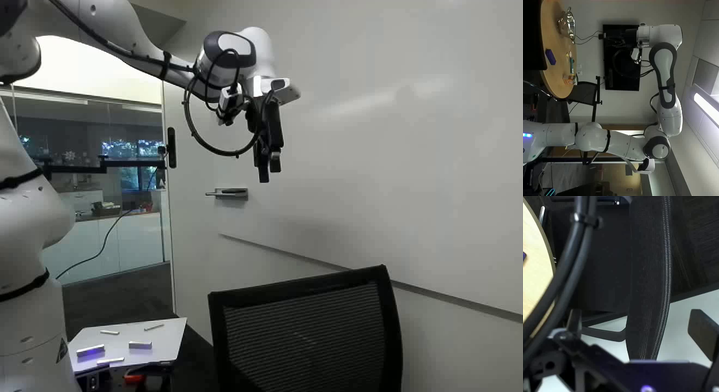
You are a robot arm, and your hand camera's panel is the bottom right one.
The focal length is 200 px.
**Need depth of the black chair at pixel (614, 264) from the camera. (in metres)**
0.890

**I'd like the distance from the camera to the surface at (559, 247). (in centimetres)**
88.5

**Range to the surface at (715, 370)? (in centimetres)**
8.6

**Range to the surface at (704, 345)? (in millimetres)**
146

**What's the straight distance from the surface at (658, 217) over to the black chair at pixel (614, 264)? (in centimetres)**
51.5

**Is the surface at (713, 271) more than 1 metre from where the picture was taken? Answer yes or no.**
Yes.

